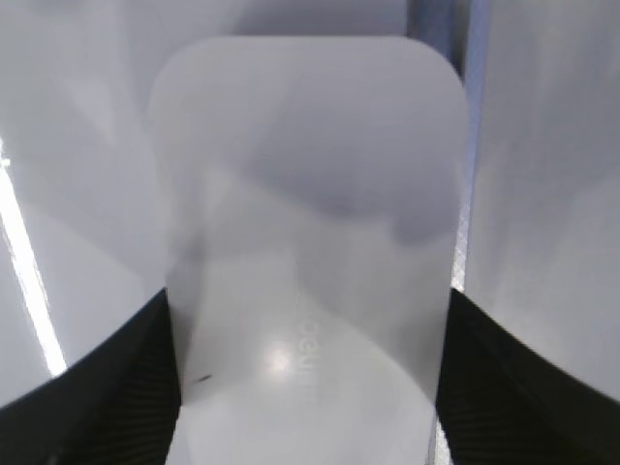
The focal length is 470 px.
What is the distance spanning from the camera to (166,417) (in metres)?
0.10

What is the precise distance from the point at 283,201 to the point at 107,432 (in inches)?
1.96

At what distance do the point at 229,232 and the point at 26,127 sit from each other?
0.259ft

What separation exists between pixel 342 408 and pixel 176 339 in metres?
0.04

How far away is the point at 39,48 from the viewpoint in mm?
127

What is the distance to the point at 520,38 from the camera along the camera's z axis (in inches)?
5.13

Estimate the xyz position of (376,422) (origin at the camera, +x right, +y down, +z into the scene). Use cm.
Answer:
(1.5, 5.0, 11.5)

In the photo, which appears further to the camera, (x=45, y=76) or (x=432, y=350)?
(x=45, y=76)

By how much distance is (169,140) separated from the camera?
9.3cm

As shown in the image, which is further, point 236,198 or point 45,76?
point 45,76

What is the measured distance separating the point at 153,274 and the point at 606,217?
14.7cm

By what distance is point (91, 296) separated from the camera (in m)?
0.16

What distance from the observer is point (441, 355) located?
0.10m

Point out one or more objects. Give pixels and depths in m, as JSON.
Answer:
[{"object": "eraser", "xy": [310, 223], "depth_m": 0.098}]

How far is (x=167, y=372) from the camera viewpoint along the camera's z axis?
0.10 meters

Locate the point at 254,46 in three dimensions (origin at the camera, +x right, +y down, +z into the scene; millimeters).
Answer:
(-11, -31, 89)

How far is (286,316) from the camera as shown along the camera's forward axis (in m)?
0.10
